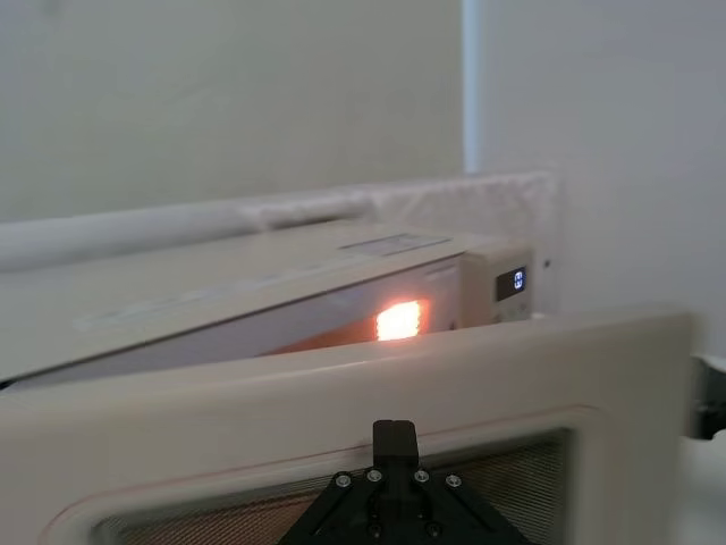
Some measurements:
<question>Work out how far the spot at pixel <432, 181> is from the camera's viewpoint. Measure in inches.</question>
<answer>Somewhere near 30.6 in.</answer>
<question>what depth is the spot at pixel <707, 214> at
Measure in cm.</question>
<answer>The depth is 79.8 cm.</answer>
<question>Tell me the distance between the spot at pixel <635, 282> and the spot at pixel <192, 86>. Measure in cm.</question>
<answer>It comes to 88.0 cm.</answer>
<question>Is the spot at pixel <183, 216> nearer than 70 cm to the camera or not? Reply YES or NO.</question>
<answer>YES</answer>
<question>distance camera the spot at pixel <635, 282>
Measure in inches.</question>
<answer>Maybe 35.8 in.</answer>
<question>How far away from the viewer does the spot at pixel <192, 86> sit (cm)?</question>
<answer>The spot at pixel <192, 86> sits about 58.4 cm away.</answer>
